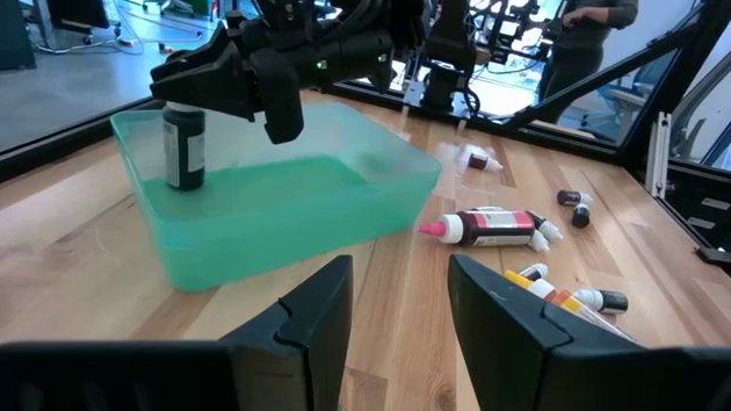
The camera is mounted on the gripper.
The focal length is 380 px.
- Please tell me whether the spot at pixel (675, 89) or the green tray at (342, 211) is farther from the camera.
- The spot at pixel (675, 89) is farther.
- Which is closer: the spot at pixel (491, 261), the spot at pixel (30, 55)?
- The spot at pixel (491, 261) is nearer.
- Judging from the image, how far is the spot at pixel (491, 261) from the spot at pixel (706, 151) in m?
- Roughly 2.521 m in a straight line.
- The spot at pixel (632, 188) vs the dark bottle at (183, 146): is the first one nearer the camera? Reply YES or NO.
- NO
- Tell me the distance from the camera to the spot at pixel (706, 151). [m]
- I'd say 2.087 m.
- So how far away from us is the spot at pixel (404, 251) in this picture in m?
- About 0.353 m.
